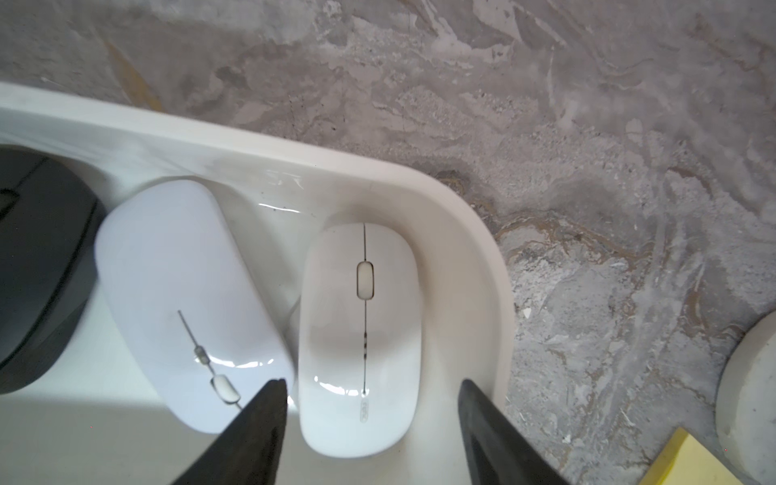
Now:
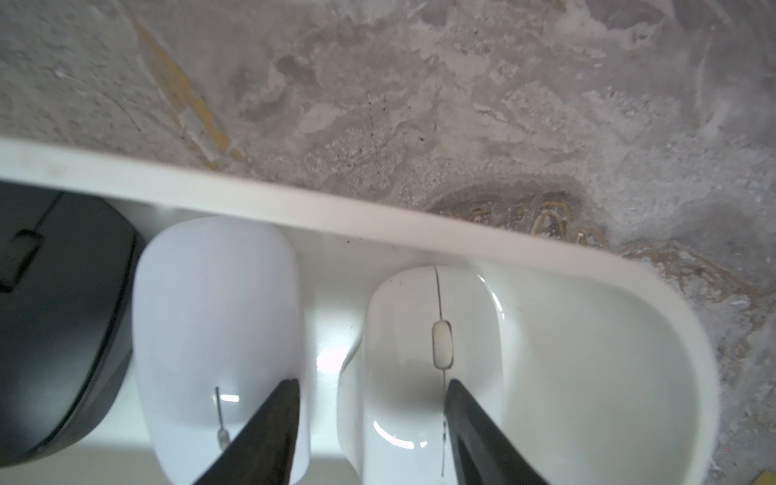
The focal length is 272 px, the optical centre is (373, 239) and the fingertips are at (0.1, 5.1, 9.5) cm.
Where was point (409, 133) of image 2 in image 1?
[323, 124]
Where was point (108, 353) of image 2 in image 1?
[63, 294]
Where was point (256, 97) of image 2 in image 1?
[199, 96]
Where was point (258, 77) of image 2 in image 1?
[201, 82]
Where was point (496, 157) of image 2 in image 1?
[395, 142]
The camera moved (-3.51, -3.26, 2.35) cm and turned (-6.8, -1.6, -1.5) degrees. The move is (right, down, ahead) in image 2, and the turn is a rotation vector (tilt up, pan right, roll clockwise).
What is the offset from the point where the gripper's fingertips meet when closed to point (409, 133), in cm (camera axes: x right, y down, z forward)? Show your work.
In image 1: (323, 124)
Lens distortion: small
Corrected for the turn = (323, 124) rotated by (6.8, 1.6, 1.5) degrees = (332, 83)
Shift in x = 332 - 409 = -77 px
Pixels from centre = 332 - 373 = -41 px
Depth = (focal length × move right - pixels from centre × move ahead) / shift = (272 × (-3.51) - (-41) × 2.35) / (-77) = (-954.72 - (-96.35)) / (-77) = -858.37 / (-77) = 11.1 cm
Right of the camera ≈ 1.5 cm
Down from the camera ≈ -4.1 cm
Offset = (right, down, depth) - fingertips = (1.5, -4.1, 11.1) - (0.1, 5.1, 9.5) = (1.4, -9.2, 1.6) cm
Would closing now pinch that exact spot? no
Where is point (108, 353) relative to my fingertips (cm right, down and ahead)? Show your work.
In image 1: (63, 294)
Lens distortion: small
Corrected for the turn = (63, 294) rotated by (6.8, 1.6, 1.5) degrees = (83, 252)
Shift in y = 252 - 353 = -101 px
Pixels from centre = 252 - 239 = 13 px
Depth = (focal length × move down - pixels from centre × move ahead) / shift = (272 × (-3.26) - 13 × 2.35) / (-101) = (-886.72 - 30.55) / (-101) = -917.27 / (-101) = 9.1 cm
Right of the camera ≈ -8.8 cm
Down from the camera ≈ 3.6 cm
Offset = (right, down, depth) - fingertips = (-8.8, 3.6, 9.1) - (0.1, 5.1, 9.5) = (-8.9, -1.5, -0.4) cm
Would closing now pinch that exact spot? no
